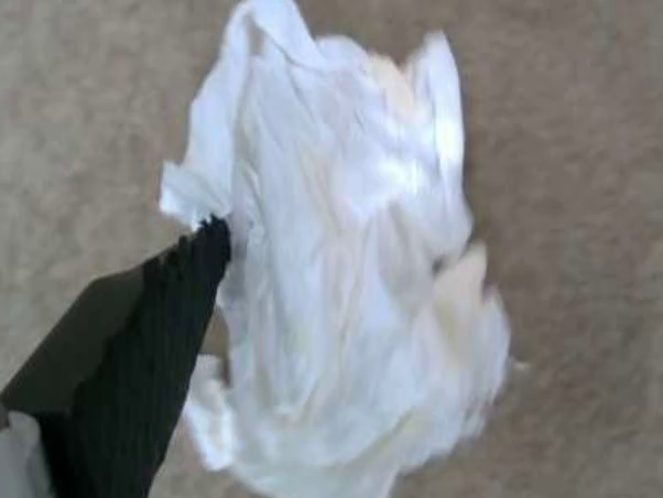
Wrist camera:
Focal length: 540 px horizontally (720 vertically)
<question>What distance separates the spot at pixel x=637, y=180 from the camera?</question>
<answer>116 millimetres</answer>
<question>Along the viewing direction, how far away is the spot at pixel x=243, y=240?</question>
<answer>138 millimetres</answer>
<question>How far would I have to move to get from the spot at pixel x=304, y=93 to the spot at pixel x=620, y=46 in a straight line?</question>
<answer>75 millimetres</answer>
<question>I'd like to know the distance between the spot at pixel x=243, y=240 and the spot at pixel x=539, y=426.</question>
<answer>81 millimetres</answer>
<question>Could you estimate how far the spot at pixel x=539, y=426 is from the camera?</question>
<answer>128 millimetres</answer>
